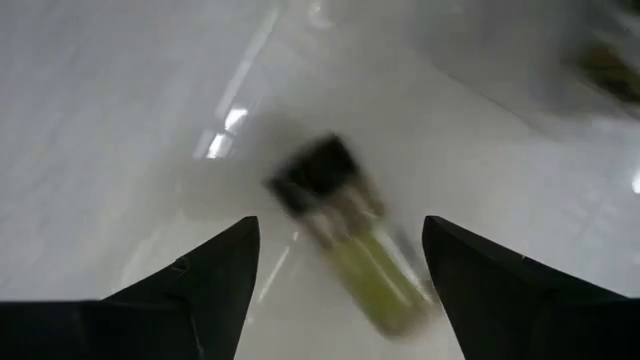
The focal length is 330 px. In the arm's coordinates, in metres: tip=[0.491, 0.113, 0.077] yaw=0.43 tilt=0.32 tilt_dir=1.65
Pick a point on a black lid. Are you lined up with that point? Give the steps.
Black lid: at (298, 178)
Going straight down, the gripper lands at: (330, 214)
Gap right in the picture ≈ -0.015 m
Gap up in the picture ≈ 0.017 m
Picture right, in the arm's axes = (cos(yaw), sin(yaw)) = (cos(0.43), sin(0.43)) = (0.909, 0.417)
Picture up, in the arm's axes = (-sin(yaw), cos(yaw)) = (-0.417, 0.909)
Move = gap right × picture right + gap up × picture up = -0.015 × (0.909, 0.417) + 0.017 × (-0.417, 0.909) = (-0.021, 0.009) m
Goal = tip + move = (0.491, 0.113) + (-0.021, 0.009) = (0.470, 0.122) m
Length of the move = √((-0.021)² + 0.009²) = 0.023 m
Lined up (within 0.02 m)? 0.023 ≥ 0.02, so no
